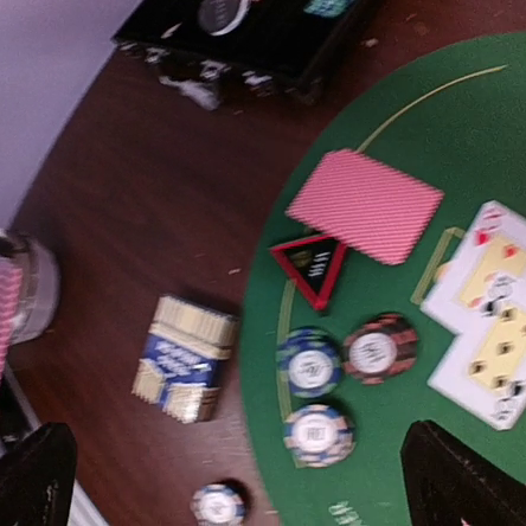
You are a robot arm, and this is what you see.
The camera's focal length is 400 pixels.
Which side of the card located at (494,365) do I put my fingers on to slide it closer to the gripper, right or left, in the camera view?
(A) right (B) left
A
If the camera were level and pointing due south, would the card located at (494,365) be toward the east or west?
(A) east (B) west
B
